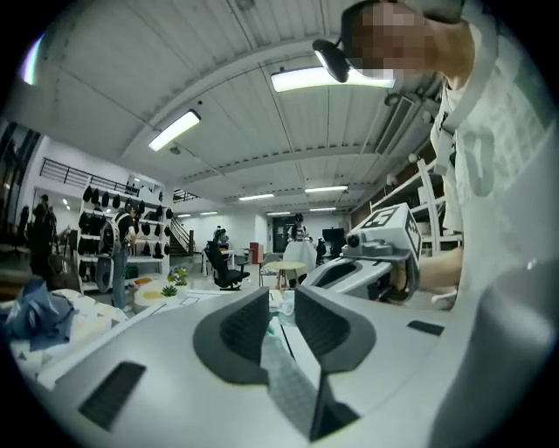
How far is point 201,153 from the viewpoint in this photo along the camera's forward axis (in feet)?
7.738

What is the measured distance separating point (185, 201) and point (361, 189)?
21.893 feet

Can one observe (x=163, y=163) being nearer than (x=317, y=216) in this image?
Yes

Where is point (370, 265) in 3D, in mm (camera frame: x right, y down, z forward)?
(97, 46, 122)

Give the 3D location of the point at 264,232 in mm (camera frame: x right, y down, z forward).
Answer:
(-626, 362, 5089)

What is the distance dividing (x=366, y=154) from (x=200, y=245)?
615.6cm

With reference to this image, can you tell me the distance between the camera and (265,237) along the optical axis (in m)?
5.092

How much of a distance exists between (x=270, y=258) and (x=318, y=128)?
2694 millimetres

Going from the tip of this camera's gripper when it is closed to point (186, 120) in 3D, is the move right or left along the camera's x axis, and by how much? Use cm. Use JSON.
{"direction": "left", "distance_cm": 116.5}

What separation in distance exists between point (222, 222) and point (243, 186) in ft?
5.615

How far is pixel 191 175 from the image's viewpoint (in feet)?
10.545

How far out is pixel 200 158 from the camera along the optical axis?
2.388m

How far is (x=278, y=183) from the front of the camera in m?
3.991

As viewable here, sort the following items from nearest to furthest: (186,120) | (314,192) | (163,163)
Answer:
1. (186,120)
2. (163,163)
3. (314,192)

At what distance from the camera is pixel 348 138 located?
6.631 feet

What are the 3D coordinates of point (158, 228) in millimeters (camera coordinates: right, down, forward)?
(-2682, 128, 2298)

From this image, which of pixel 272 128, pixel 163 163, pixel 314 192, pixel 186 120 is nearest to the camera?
pixel 186 120

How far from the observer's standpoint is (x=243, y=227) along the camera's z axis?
4813 mm

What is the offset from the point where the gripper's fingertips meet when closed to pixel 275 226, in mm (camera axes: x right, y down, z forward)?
(-189, 68, 4910)

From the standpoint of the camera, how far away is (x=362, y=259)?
0.146 meters

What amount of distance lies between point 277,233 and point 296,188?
71.42 inches

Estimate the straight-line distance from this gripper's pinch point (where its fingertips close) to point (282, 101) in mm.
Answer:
2100

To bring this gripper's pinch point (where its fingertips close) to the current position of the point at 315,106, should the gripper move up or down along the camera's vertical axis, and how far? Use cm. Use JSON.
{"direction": "up", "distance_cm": 166.6}

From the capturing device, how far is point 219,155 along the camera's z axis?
2501 millimetres

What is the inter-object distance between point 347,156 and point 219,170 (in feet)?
9.655

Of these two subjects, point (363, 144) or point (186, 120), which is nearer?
point (186, 120)

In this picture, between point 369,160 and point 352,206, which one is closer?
point 369,160
